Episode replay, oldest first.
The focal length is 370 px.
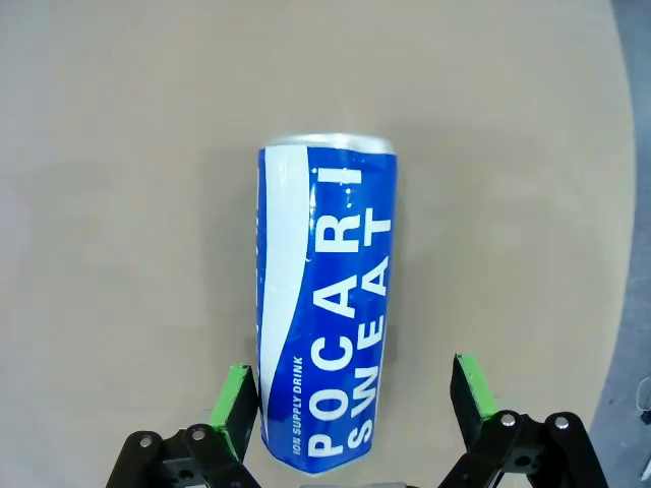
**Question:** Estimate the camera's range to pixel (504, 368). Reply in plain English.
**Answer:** Along the camera's viewing axis, pixel (504, 368) is 8 inches out.

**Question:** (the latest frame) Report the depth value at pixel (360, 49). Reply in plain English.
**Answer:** From where the picture was taken, pixel (360, 49) is about 6 inches away.

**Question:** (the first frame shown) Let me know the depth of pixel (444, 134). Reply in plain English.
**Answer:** Measured from the camera, pixel (444, 134) is 7 inches away.

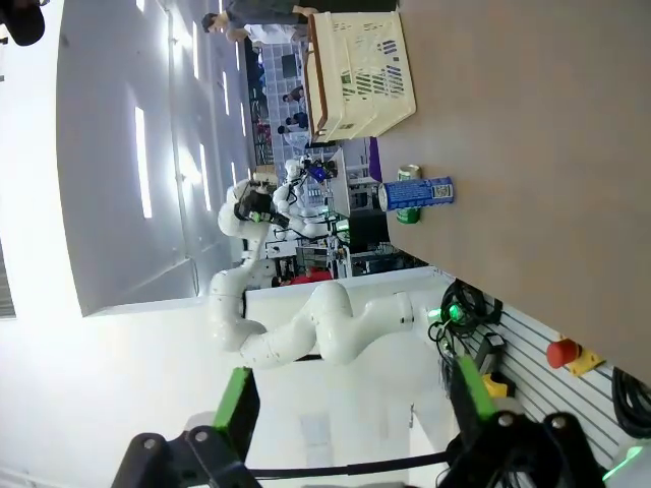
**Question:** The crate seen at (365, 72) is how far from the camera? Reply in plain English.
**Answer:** From the look of it, the crate seen at (365, 72) is 26 inches from the camera.

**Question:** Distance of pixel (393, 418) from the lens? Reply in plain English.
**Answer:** The estimated depth of pixel (393, 418) from the camera is 43 inches.

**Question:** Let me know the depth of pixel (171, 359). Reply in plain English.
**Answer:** Along the camera's viewing axis, pixel (171, 359) is 44 inches out.

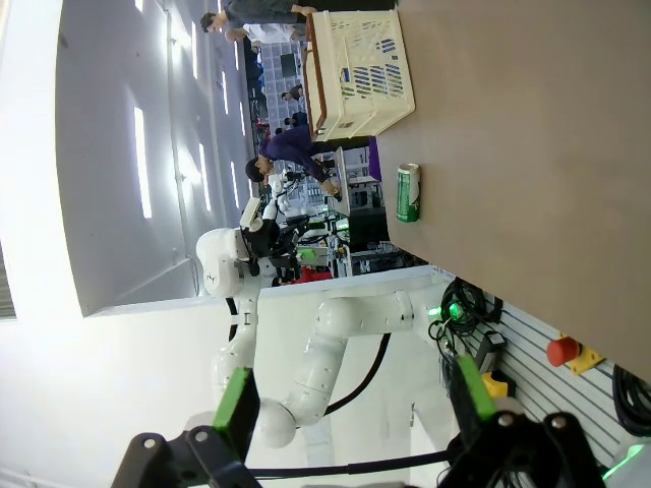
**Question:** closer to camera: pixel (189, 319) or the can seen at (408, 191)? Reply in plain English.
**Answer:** In the depth comparison of pixel (189, 319) and the can seen at (408, 191), the closer one is the can seen at (408, 191).

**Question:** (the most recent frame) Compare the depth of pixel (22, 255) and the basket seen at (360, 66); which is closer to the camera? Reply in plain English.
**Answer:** Between pixel (22, 255) and the basket seen at (360, 66), the one that comes first in depth is the basket seen at (360, 66).

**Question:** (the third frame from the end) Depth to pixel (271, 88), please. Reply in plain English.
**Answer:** The image puts pixel (271, 88) at a depth of 6 inches.

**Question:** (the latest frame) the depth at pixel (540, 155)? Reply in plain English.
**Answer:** Pixel (540, 155) is at a depth of 15 inches.

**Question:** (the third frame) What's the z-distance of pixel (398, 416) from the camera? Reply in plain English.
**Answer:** Seen from the camera, pixel (398, 416) lies at a depth of 43 inches.

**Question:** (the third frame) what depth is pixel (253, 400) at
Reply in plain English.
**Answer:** The distance between the lens and pixel (253, 400) is 5 inches.

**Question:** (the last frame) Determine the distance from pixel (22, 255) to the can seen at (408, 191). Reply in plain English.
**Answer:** The straight-line distance between pixel (22, 255) and the can seen at (408, 191) is 59 inches.

